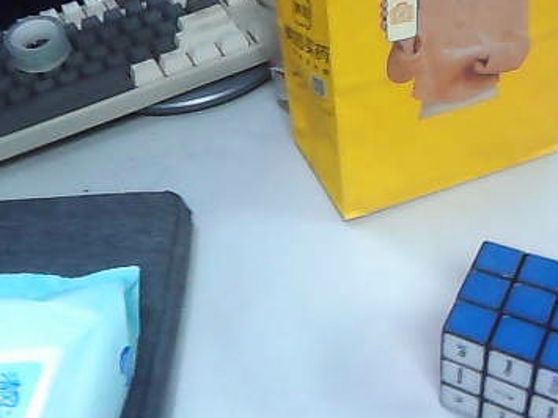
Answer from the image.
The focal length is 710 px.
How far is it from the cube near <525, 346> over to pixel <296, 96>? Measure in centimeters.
Somewhere around 22.4 centimeters.

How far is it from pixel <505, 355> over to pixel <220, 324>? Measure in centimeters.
Somewhere around 15.9 centimeters.

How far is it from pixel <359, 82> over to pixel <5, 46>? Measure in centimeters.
Somewhere around 32.3 centimeters.

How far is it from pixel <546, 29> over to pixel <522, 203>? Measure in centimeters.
Somewhere around 10.3 centimeters.

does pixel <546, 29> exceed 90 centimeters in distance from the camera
No

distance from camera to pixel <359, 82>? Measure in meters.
Somewhere near 0.381 meters.

